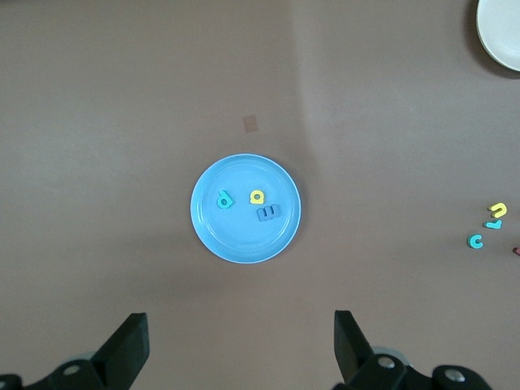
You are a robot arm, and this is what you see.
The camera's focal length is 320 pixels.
Fingertips to the blue plate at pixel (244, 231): how far?

16.6 in

